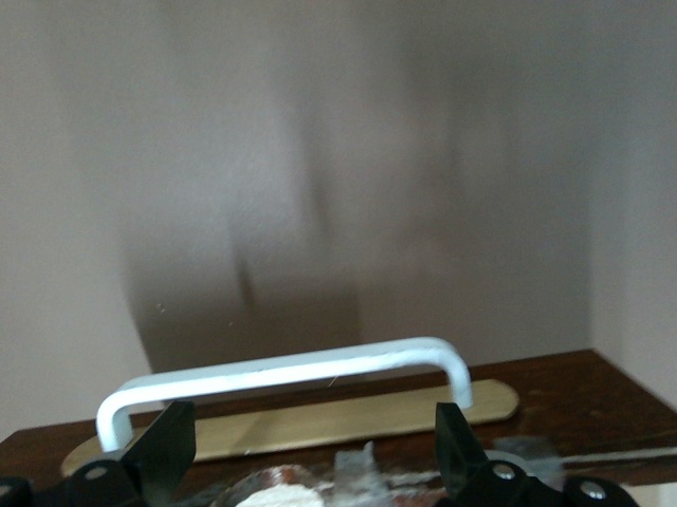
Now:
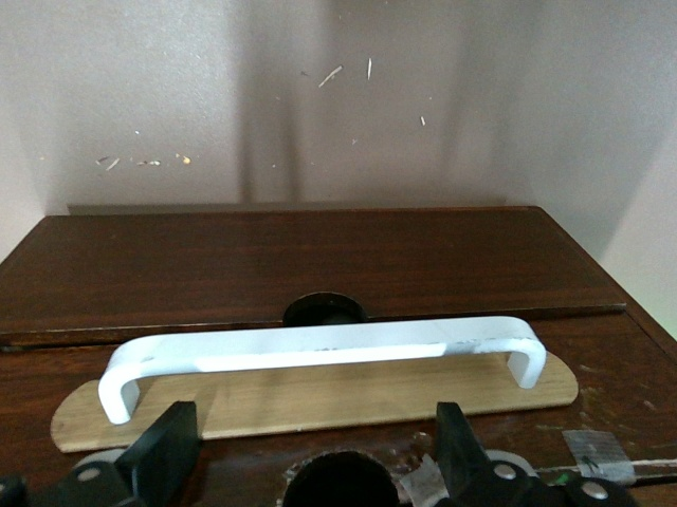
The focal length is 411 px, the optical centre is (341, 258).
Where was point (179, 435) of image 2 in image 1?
on the gripper
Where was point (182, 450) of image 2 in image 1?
on the gripper
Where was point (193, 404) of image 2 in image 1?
on the gripper
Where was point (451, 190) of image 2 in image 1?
hidden
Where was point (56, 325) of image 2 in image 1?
out of view
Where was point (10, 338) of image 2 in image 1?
out of view
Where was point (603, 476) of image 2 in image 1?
on the gripper
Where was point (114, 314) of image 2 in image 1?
out of view
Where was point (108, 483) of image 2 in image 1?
on the gripper
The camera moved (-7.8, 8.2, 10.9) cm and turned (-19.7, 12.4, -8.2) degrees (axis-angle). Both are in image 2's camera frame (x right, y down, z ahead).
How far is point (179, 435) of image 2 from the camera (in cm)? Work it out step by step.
Match in image 1: it moves with the camera, so can't triangulate
Estimated depth ≈ 13.7 cm
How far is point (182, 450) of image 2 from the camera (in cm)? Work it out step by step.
Match in image 1: it moves with the camera, so can't triangulate
Estimated depth ≈ 14.0 cm
